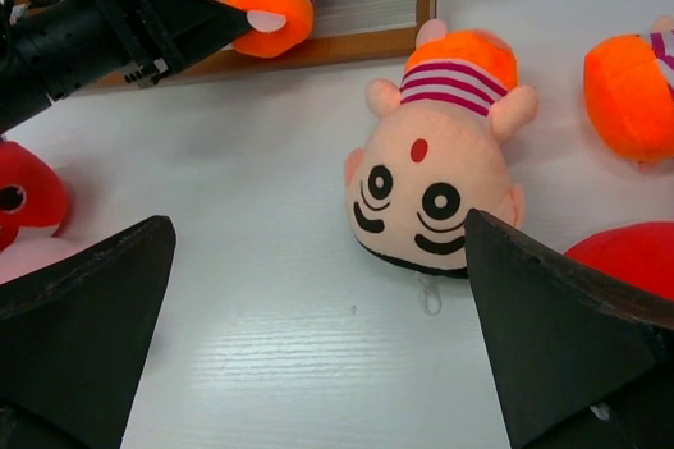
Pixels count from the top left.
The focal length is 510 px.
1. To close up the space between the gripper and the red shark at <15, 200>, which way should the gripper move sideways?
Left.
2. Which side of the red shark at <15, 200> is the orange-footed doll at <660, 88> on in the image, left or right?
Right.
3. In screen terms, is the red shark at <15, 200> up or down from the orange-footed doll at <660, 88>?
Down.
